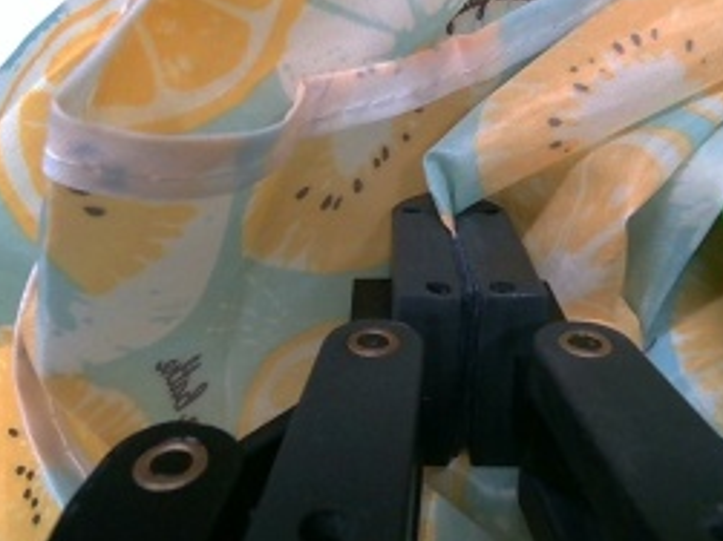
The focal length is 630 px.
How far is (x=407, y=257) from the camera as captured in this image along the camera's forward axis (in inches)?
3.20

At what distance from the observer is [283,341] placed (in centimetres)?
9.2

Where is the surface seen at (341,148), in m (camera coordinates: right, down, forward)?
(-0.003, -0.018, 0.092)

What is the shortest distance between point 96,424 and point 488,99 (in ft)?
0.222

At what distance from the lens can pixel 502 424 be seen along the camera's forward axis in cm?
7.8

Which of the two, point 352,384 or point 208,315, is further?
point 208,315

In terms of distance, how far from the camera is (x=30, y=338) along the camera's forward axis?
0.293 ft

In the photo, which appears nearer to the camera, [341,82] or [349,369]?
[349,369]

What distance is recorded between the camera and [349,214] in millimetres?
88

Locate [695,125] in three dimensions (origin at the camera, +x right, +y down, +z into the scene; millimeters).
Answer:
(46, -20, 82)

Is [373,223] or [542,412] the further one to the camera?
[373,223]

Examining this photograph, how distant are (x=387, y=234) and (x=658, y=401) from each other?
0.143 ft

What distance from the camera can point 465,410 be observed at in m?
0.079

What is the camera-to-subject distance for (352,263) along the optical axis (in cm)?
9.1

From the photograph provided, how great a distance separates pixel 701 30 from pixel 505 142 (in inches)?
1.17

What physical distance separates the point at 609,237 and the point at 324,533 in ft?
0.174

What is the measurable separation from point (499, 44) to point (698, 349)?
0.172 feet

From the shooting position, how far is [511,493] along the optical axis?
0.080 metres

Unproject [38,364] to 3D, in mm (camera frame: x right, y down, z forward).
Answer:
(-44, 13, 90)

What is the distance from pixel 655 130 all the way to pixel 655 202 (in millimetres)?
10

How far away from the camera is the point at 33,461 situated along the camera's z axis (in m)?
0.101
